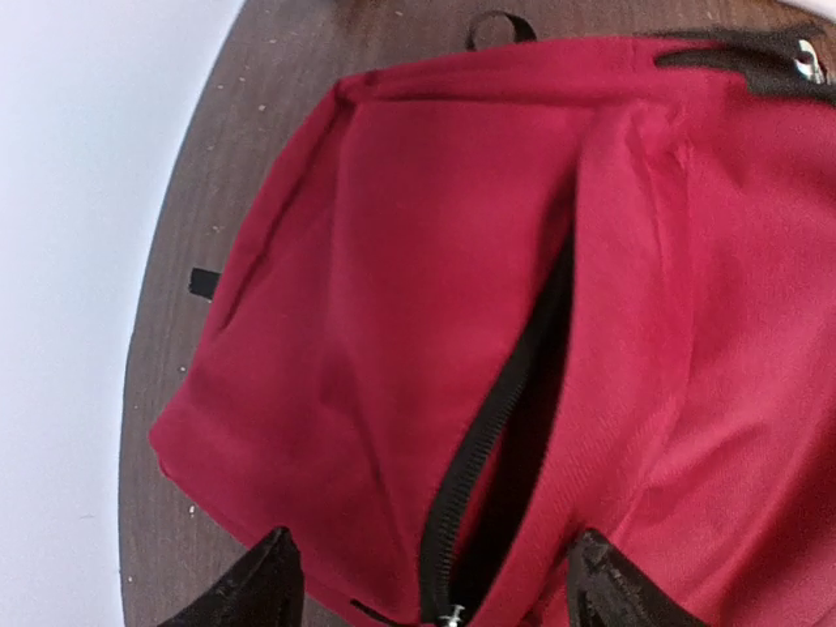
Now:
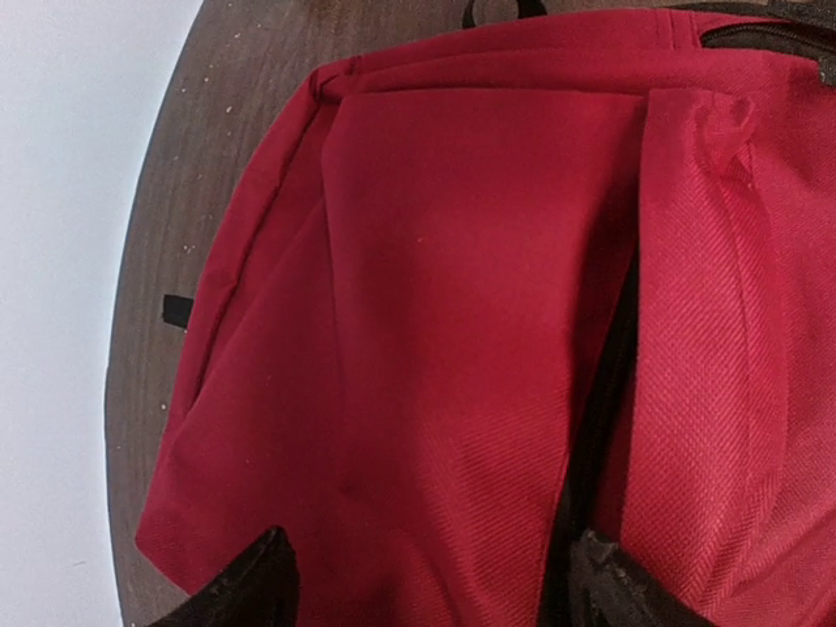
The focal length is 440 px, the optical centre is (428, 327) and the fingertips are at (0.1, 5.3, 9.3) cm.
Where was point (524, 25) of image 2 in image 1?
[510, 51]
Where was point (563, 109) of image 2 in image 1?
[533, 119]
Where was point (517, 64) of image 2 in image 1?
[501, 83]
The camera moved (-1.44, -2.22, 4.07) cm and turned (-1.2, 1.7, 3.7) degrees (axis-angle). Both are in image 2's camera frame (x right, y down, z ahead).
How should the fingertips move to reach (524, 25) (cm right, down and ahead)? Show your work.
Same point in image 1: (510, 51)
Lens distortion: too large to triangulate
Depth ≈ 16.9 cm
Right of the camera ≈ 4.5 cm
Down from the camera ≈ -14.1 cm
From the fingertips = (right, down, depth) − fingertips = (4.5, -14.1, 16.9) − (0.1, 5.3, 9.3) = (4.4, -19.4, 7.6) cm
Would closing now pinch that exact spot? no
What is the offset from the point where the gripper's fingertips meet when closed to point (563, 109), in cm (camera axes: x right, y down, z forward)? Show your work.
Same point in image 1: (533, 119)
Lens distortion: too large to triangulate
Depth ≈ 14.2 cm
Right of the camera ≈ 4.9 cm
Down from the camera ≈ -8.0 cm
From the fingertips = (right, down, depth) − fingertips = (4.9, -8.0, 14.2) − (0.1, 5.3, 9.3) = (4.8, -13.3, 4.9) cm
Would closing now pinch that exact spot? no
